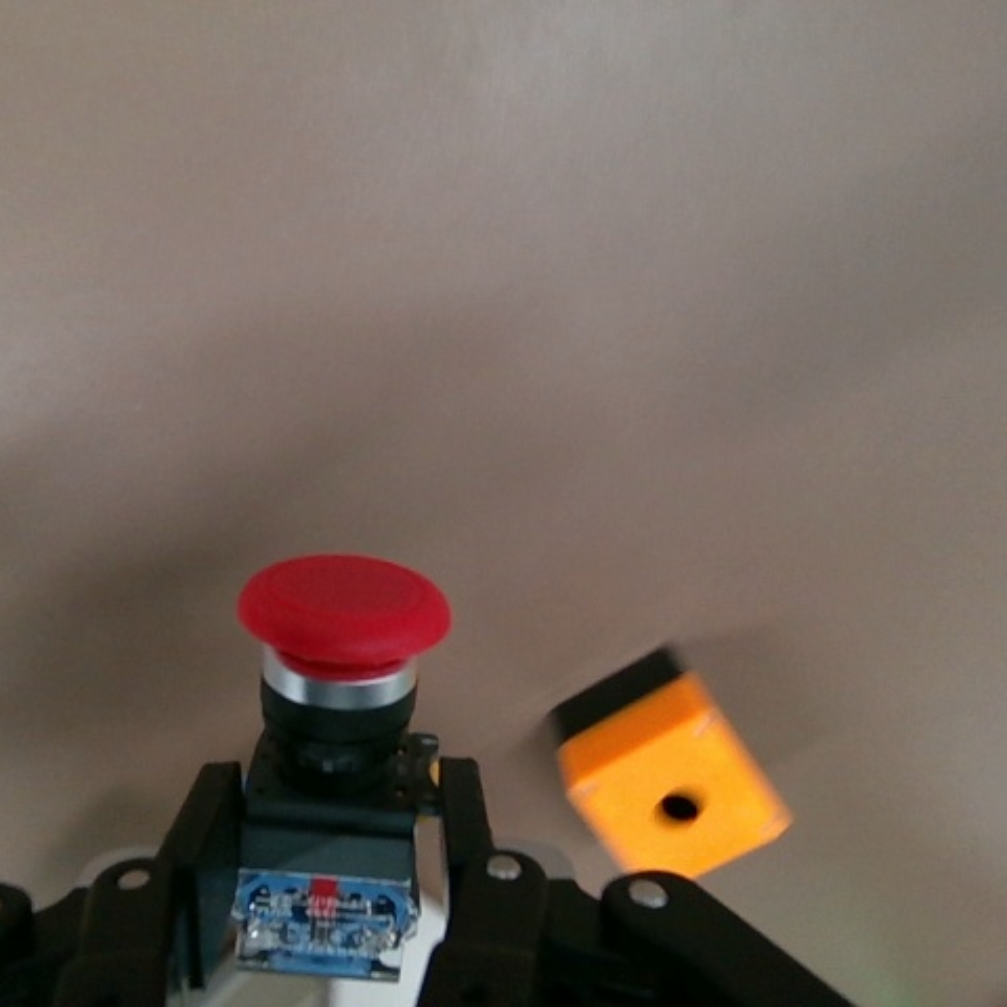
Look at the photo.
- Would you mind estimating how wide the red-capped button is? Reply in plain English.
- It's about 3.4cm across.
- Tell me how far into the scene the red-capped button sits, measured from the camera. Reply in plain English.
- 13.1cm.
